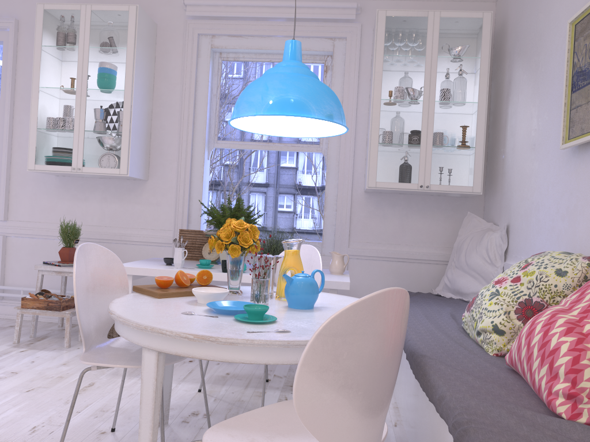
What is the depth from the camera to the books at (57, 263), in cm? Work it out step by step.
Opposite edges: (42, 262), (72, 264)
Real size parallel to the image plane ~ 23.1 cm
Size in the image = sqrt((72 - 42)**2 + (264 - 262)**2) = 30 px
Focal length ~ 510 px
Distance from the camera = focal length * real size / size in the image = 510 * 23.1 / 30 = 392.7 cm
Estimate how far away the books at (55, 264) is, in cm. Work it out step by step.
Opposite edges: (42, 262), (73, 265)
Real size parallel to the image plane ~ 23.4 cm
Size in the image = sqrt((73 - 42)**2 + (265 - 262)**2) = 31 px
Distance from the camera = focal length * real size / size in the image = 510 * 23.4 / 31 = 385.0 cm
